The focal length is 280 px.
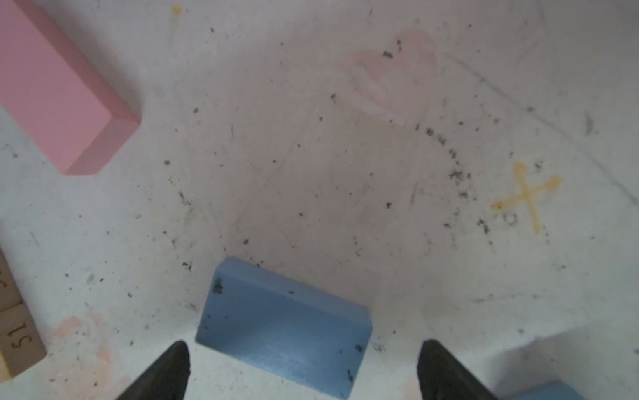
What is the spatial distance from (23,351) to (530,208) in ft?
0.69

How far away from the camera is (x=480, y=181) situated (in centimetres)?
10.9

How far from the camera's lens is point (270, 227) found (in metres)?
0.11

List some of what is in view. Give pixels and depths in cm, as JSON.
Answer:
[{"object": "light blue brick", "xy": [283, 326], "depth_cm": 10.0}]

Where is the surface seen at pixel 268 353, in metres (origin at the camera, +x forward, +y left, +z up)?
(0.101, 0.019, -0.052)

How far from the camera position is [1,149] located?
10.9 cm

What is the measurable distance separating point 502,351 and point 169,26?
0.18 meters

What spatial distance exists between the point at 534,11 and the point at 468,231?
0.08 meters

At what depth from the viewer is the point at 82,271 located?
0.11 m

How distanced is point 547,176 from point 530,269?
0.03m

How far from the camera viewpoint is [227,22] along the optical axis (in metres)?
0.10

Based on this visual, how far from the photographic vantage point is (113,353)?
117 millimetres

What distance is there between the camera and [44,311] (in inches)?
4.53

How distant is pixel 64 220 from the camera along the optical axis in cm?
11.2

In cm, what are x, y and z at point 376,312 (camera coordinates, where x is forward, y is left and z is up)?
(11.4, -2.3, -4.3)
